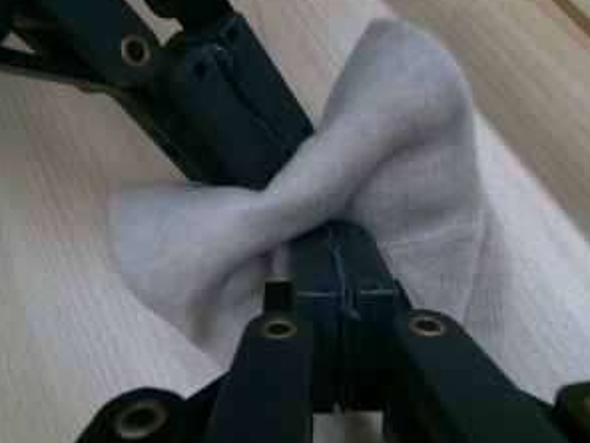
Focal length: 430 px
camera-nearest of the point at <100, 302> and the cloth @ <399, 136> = cloth @ <399, 136>
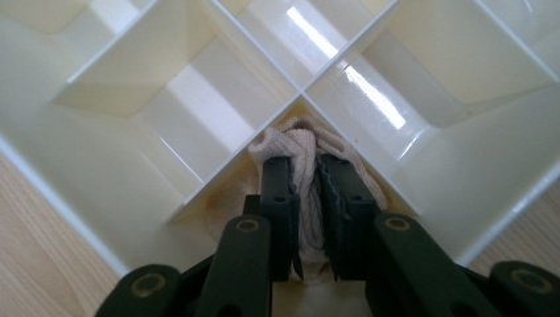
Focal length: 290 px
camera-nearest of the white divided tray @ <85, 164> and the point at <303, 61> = white divided tray @ <85, 164>
